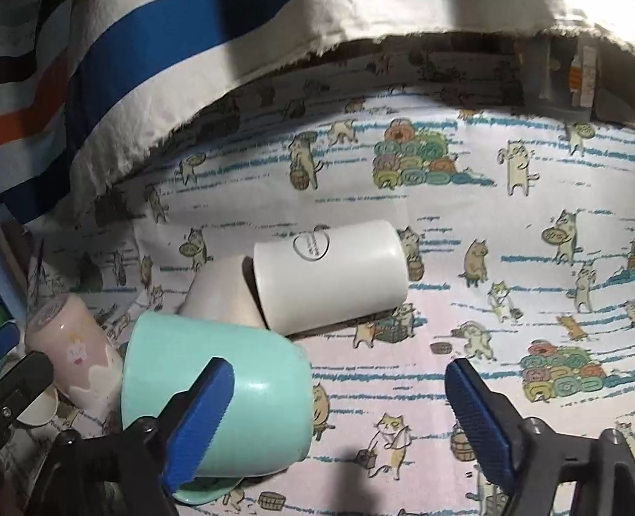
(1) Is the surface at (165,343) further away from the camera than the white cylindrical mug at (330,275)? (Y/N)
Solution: N
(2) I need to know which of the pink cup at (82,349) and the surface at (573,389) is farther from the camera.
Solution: the pink cup at (82,349)
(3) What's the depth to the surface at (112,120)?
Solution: roughly 18.3 centimeters
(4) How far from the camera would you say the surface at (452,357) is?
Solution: roughly 19.9 centimeters
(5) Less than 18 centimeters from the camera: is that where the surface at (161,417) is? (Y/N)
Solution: Y
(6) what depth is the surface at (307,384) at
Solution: roughly 13.9 centimeters
